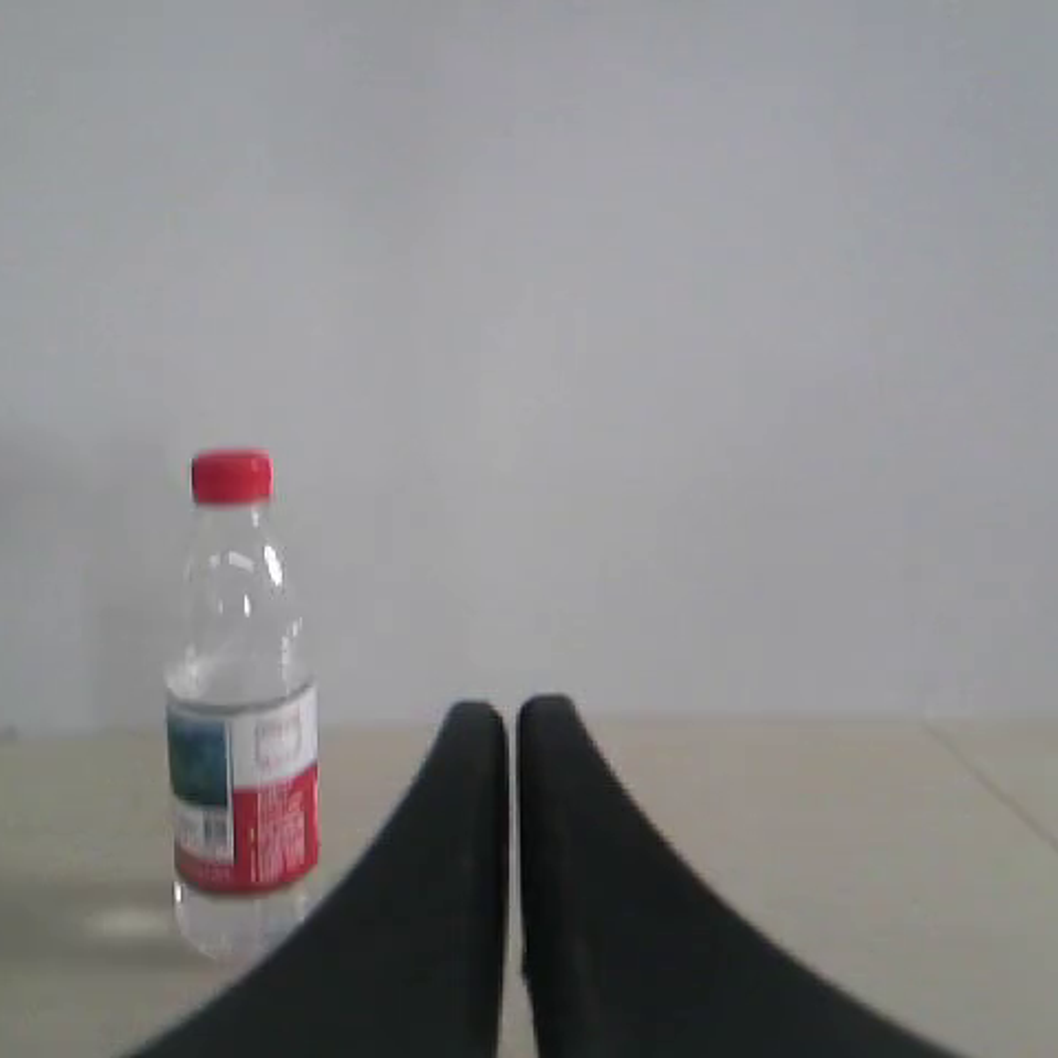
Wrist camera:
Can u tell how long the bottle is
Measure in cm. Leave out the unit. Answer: 22.4
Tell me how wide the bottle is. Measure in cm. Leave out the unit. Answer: 5.9
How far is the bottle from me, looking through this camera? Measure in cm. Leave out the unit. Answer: 44.2
